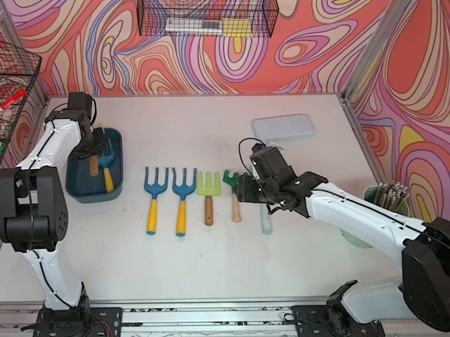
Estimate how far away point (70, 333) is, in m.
0.688
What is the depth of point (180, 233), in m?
0.876
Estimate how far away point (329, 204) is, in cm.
56.1
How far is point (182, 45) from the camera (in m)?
1.108
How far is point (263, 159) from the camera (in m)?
0.687
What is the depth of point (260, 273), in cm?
83.2
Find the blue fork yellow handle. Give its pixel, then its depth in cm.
(183, 190), 98.2 cm
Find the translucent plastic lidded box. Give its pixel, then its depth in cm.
(280, 127), 110.6 cm
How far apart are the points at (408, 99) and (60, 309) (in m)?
1.058
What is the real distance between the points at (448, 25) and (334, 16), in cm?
30.2
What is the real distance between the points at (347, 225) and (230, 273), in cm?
39.3
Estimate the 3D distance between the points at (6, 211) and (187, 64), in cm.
81.0
